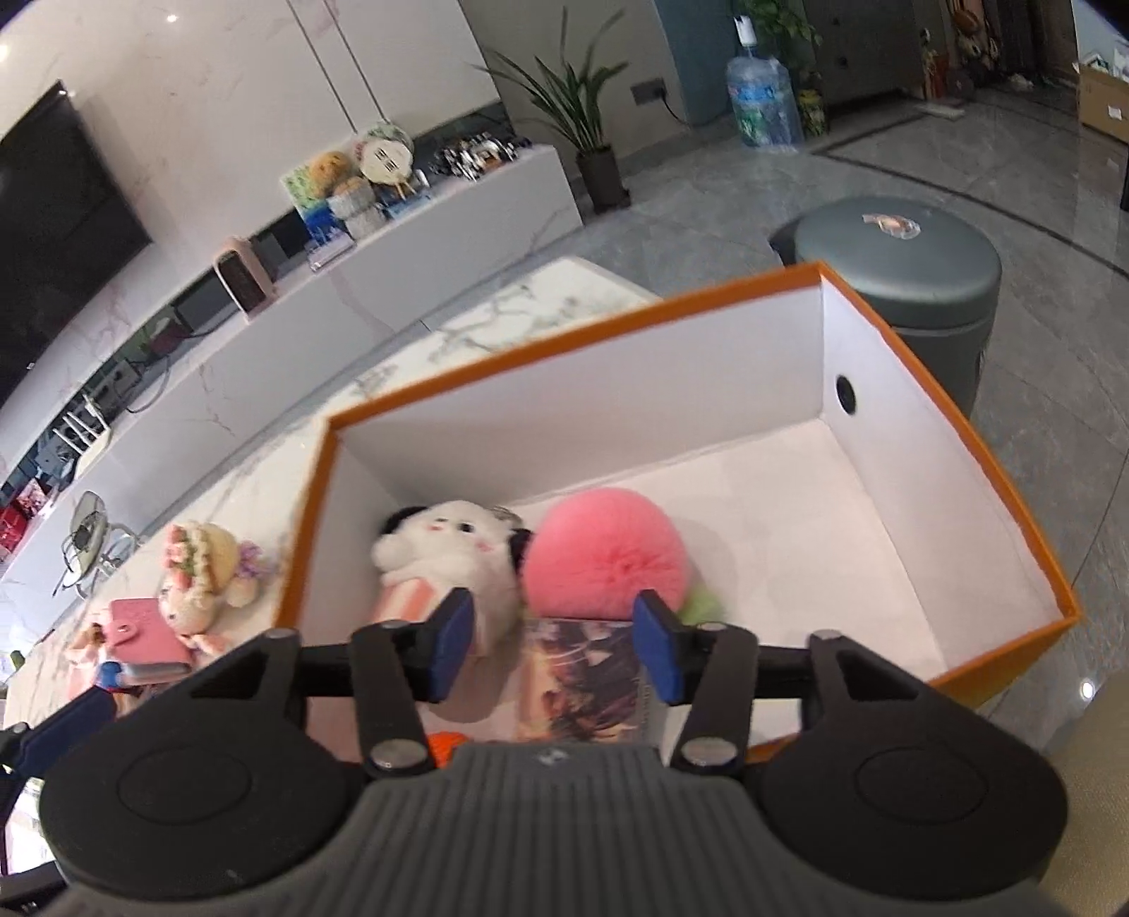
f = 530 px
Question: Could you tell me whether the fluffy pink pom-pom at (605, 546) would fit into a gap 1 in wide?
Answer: Nope

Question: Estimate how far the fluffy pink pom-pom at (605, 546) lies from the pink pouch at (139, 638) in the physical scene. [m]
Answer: It comes to 0.420 m.

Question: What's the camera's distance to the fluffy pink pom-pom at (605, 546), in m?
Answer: I'd say 0.230 m.

